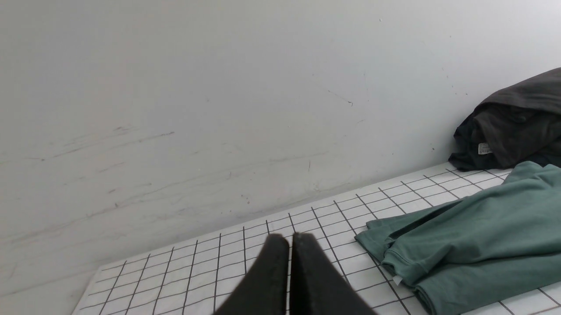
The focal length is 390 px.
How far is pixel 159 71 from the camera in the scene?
27.89 inches

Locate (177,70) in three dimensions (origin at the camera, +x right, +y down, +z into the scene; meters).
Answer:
(-0.189, -0.166, 0.712)

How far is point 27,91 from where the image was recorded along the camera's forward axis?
690mm

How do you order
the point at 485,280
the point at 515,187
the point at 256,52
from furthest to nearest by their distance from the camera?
the point at 256,52 > the point at 515,187 > the point at 485,280

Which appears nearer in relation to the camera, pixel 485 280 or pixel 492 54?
pixel 485 280

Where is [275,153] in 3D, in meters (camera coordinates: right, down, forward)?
(-0.015, -0.017, 0.789)

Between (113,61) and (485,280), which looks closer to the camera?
(485,280)

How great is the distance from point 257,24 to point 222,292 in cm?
45.7

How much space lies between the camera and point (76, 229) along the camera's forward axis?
2.578ft

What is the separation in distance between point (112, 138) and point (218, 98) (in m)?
0.210

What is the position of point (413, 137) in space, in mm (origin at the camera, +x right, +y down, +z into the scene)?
(271, -52, 818)

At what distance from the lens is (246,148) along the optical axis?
77.7 centimetres

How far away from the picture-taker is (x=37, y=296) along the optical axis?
766 millimetres

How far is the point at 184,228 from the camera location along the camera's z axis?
81.4 centimetres

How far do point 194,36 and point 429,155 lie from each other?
526 mm

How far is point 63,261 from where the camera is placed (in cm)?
80.6

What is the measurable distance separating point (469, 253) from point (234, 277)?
13.75 inches

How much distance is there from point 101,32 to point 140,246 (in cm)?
42.0

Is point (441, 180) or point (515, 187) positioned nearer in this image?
point (515, 187)

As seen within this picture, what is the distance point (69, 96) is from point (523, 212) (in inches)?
28.92

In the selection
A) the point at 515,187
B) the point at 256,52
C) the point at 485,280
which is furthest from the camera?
the point at 256,52

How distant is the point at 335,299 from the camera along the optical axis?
80 mm

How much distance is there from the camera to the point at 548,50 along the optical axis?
80.2 cm
